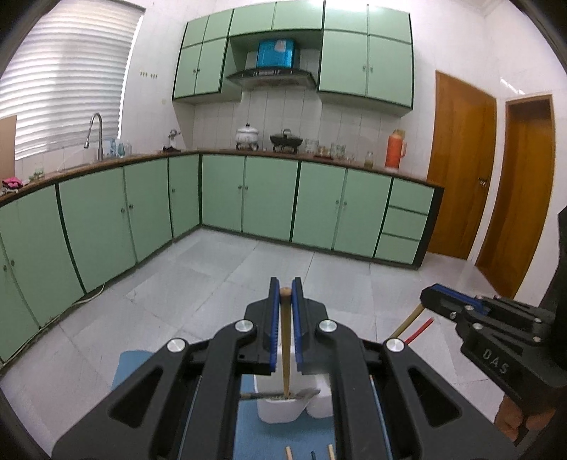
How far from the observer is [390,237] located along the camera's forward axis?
1.66 metres

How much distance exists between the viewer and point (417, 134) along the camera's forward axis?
1745mm

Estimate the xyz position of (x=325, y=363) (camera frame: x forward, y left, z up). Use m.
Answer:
(0.065, -0.014, -0.046)

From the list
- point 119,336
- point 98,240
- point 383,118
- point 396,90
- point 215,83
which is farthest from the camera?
point 383,118

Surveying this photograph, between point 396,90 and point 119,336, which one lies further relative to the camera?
point 396,90

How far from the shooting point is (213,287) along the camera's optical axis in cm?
130.7

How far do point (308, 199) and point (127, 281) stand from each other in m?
1.51

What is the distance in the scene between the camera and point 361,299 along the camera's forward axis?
1.33 meters

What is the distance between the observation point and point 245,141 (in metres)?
1.91

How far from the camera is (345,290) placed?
4.634ft

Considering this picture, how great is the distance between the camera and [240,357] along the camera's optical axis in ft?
0.21

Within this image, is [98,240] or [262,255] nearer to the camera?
[98,240]

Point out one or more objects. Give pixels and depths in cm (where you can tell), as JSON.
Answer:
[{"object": "light wooden chopstick", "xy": [285, 339]}, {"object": "blue mat", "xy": [247, 435]}, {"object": "white utensil holder", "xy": [279, 410], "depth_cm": 19.9}]

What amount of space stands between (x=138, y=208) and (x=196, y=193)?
0.75 m

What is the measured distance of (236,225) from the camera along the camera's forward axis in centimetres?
202.4

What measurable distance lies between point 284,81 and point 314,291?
181.5 cm

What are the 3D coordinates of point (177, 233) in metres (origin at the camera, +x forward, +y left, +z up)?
(1.762, 0.953, -0.011)

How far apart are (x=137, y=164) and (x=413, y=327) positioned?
206.0 centimetres
